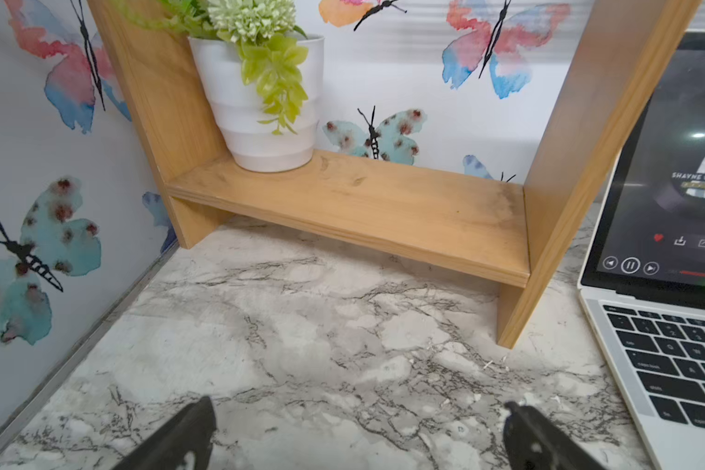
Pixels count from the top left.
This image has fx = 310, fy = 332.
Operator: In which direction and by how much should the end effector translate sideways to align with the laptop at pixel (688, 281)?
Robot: right 28.7 cm
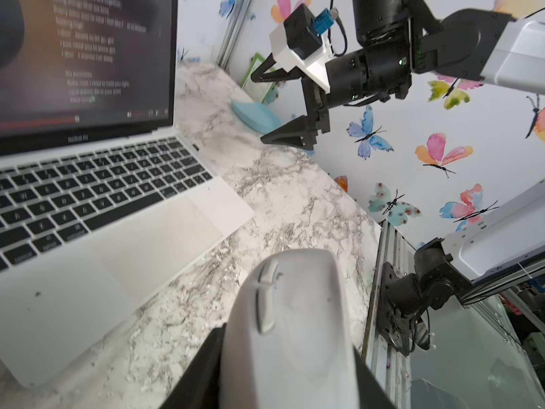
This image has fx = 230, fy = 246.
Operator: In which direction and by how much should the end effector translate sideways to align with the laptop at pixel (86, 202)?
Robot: left 21.5 cm
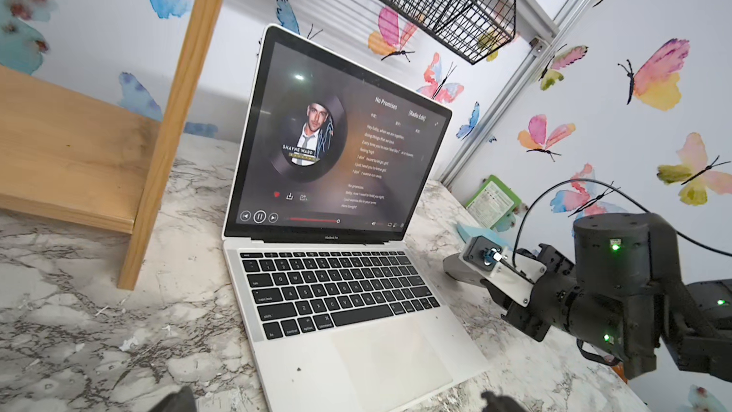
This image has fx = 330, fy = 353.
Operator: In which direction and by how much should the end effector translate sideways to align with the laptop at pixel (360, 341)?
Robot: right 2.5 cm
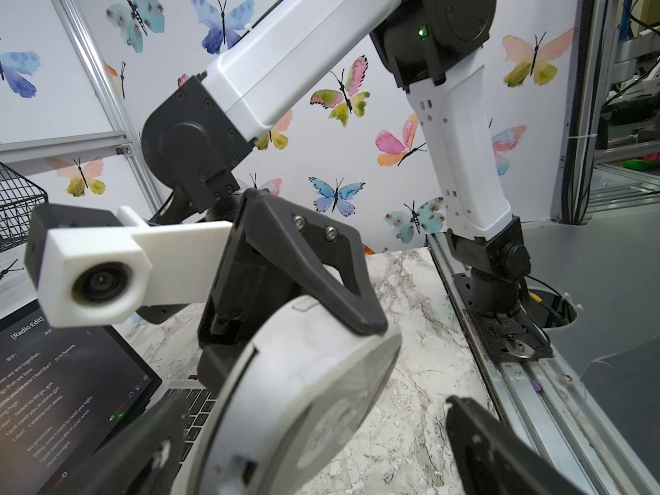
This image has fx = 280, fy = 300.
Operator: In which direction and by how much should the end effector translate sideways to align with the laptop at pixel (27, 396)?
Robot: left 33.3 cm
